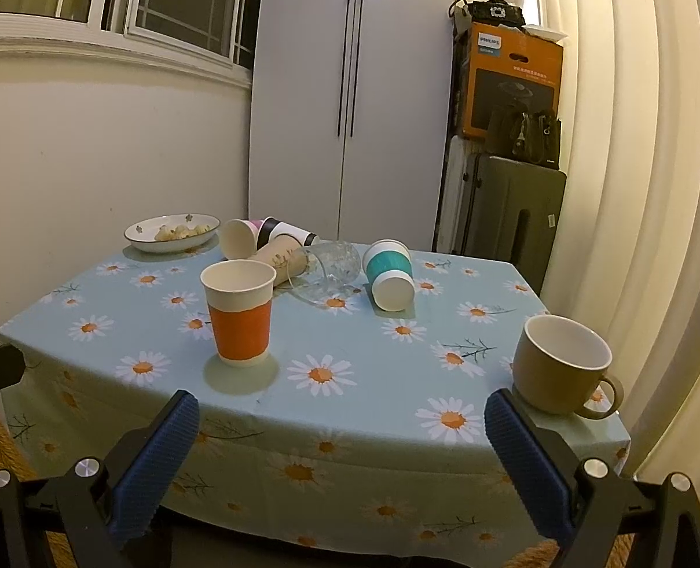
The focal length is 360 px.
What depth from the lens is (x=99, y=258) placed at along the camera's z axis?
0.849m

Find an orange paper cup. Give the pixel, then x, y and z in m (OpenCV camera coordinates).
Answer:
(239, 317), at (-0.099, 0.030, 0.309)

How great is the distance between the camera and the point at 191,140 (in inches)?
49.16

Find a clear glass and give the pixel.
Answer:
(329, 268)

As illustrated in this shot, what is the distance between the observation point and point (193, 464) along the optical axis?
319 mm

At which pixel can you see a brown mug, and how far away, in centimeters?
(561, 364), 26.4 centimeters

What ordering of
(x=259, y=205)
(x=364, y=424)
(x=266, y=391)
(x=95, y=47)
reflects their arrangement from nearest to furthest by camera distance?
(x=364, y=424) → (x=266, y=391) → (x=95, y=47) → (x=259, y=205)

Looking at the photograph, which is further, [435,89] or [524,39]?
[435,89]

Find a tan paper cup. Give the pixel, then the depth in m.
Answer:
(280, 257), 0.492 m

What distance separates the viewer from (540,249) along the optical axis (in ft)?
4.183

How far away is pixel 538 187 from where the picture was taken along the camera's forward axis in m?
1.182

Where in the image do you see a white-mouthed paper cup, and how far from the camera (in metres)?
(237, 236), 0.581 metres

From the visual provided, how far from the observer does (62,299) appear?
41.8cm

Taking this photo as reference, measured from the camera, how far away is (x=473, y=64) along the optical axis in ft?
4.040

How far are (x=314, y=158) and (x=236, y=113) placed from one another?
0.473 m

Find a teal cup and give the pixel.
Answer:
(389, 280)

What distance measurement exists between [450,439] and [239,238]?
0.462 meters

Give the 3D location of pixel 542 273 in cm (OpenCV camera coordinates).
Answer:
(79.5, -5.0, 131.8)

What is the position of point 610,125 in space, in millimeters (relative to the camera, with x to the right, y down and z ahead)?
(911, -561, 900)

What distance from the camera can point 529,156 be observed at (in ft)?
3.806

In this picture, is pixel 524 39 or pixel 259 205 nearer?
pixel 524 39

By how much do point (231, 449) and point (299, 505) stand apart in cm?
10.3

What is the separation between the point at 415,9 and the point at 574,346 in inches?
70.69
